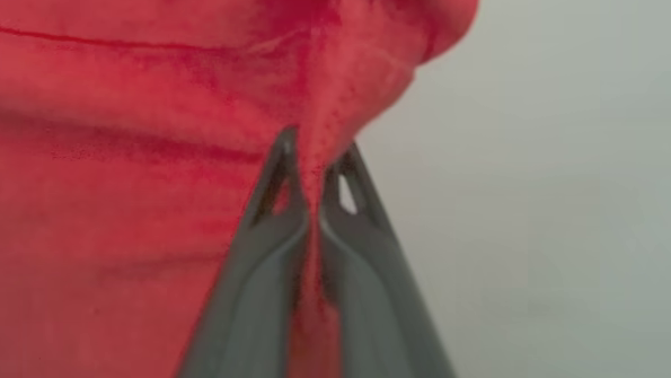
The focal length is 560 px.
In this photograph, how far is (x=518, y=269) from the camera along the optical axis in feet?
1.18

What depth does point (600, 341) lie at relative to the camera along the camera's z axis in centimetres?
39.3

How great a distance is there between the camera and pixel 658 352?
0.39 m

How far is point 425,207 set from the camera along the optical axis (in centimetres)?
33.9

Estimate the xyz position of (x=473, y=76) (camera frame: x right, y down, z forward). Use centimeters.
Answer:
(7.0, -5.8, 28.1)

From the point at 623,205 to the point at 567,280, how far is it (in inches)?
2.57

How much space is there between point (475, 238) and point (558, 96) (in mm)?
106

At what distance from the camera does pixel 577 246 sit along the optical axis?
34.2 cm

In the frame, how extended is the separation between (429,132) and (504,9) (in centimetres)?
7.8

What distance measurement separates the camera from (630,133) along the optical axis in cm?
29.0

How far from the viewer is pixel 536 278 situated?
1.193 ft

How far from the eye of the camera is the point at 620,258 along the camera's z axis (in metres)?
0.34

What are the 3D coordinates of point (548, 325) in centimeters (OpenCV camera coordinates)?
(14.2, 9.0, 38.9)

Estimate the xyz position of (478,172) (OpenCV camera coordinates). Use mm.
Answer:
(81, -10, 318)

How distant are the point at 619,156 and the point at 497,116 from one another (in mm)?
68

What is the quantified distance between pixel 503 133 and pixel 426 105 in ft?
0.14

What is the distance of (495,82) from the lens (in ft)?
0.92
